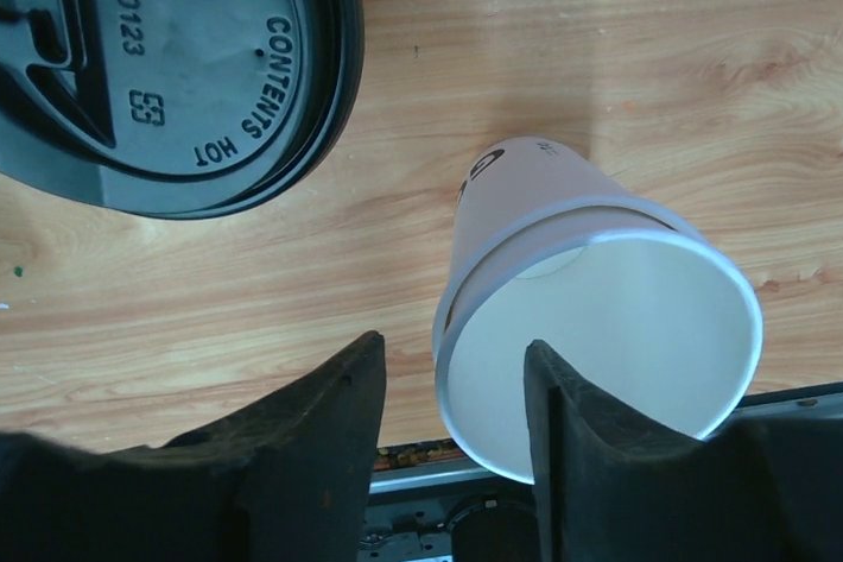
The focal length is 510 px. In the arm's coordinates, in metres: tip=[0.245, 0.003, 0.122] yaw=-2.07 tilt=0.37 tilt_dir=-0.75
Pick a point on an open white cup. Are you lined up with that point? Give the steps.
Open white cup: pixel (604, 309)
Spot straight below the gripper: (453, 343)
Gap right in the image ≈ 0.062 m
Gap up in the image ≈ -0.021 m (measured parallel to the ground, though from here the point appears above the landing spot)
Image right, in the arm's axes = (cos(yaw), sin(yaw)) = (cos(-2.07), sin(-2.07)) = (-0.479, -0.878)
Image up, in the arm's axes = (-sin(yaw), cos(yaw)) = (0.878, -0.479)
Move = gap right × image right + gap up × image up = 0.062 × (-0.479, -0.878) + (-0.021) × (0.878, -0.479) = (-0.048, -0.044) m
Goal = tip + move = (0.245, 0.003) + (-0.048, -0.044) = (0.197, -0.041) m
Distance to move = √((-0.048)² + (-0.044)²) = 0.065 m
Lined up (within 0.02 m)? 0.065 ≥ 0.02, so no
